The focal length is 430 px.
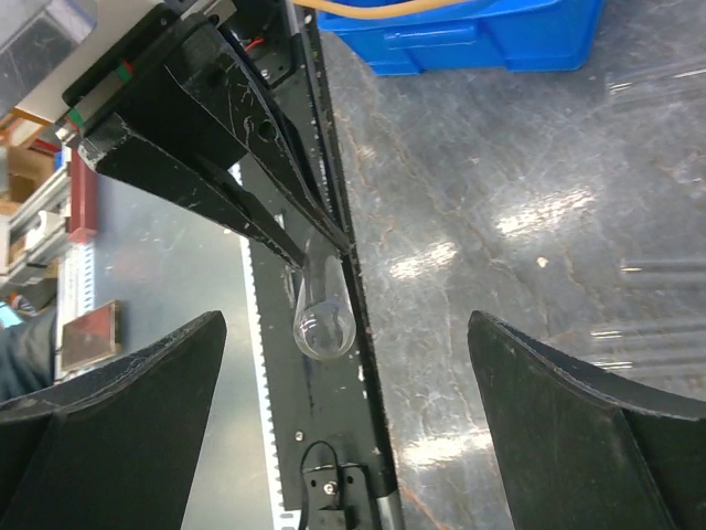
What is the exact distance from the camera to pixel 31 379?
858 mm

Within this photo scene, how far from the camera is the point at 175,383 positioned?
0.357 ft

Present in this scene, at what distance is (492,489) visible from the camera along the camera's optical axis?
30.1cm

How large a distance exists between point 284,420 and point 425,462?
0.15 meters

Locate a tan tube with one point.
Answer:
[418, 7]

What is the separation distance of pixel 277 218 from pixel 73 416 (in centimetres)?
39.8

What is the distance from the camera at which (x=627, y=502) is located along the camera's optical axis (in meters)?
0.07

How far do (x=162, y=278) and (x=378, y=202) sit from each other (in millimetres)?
332

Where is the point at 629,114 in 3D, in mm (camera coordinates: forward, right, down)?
(289, 188, -102)

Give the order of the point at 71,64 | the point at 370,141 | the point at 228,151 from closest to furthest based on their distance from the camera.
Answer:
the point at 71,64
the point at 228,151
the point at 370,141

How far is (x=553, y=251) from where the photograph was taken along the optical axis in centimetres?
30.3

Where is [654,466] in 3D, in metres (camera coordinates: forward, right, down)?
(0.060, 0.042, 0.028)

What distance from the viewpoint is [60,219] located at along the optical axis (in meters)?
0.77

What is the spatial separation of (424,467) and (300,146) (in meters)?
0.26

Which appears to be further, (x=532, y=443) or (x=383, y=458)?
(x=383, y=458)

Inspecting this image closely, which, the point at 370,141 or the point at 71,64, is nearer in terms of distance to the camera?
the point at 71,64

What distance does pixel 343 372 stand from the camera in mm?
385

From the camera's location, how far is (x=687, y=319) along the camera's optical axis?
0.835 feet
